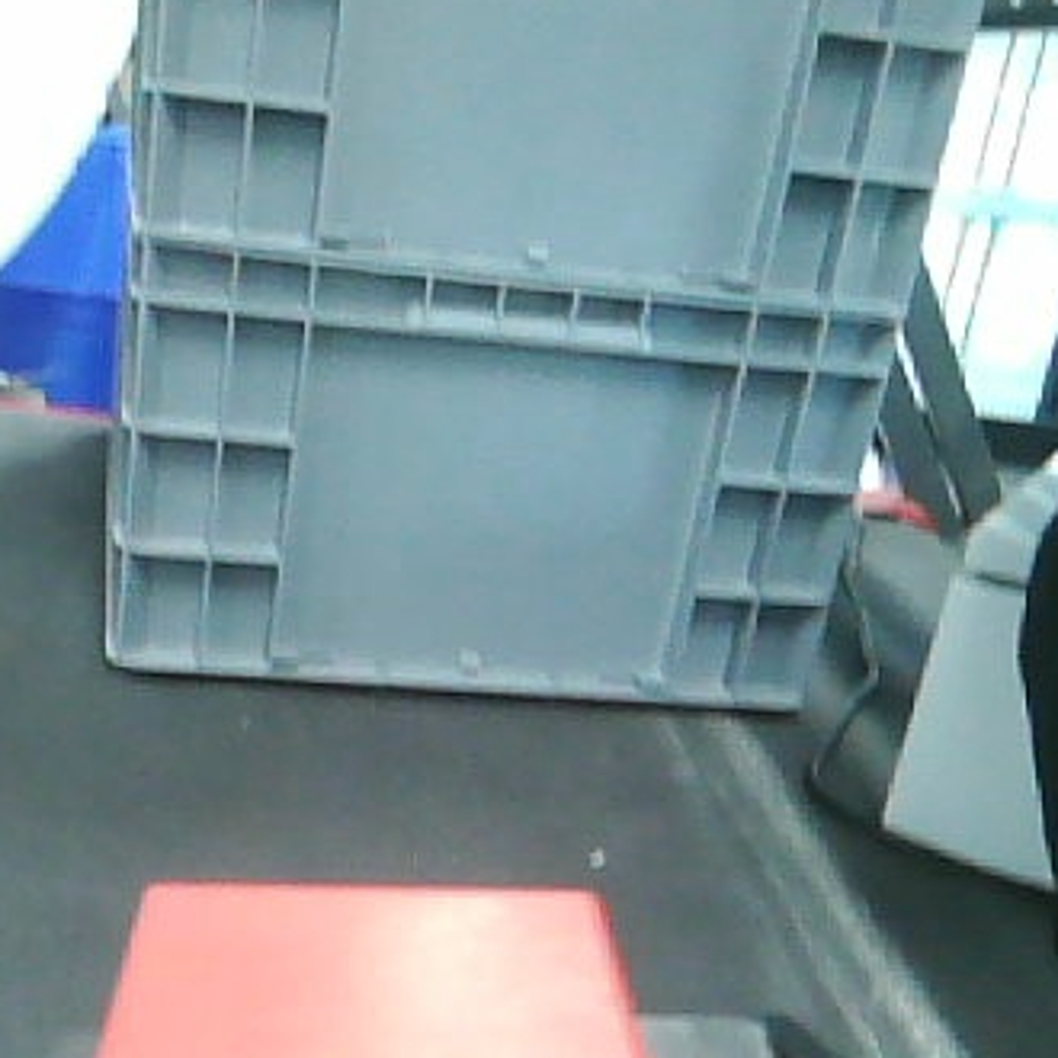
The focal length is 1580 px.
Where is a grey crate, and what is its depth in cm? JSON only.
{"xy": [674, 139], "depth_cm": 77.9}
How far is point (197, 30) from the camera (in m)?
0.740
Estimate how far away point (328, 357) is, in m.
0.804
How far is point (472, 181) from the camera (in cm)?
77.7
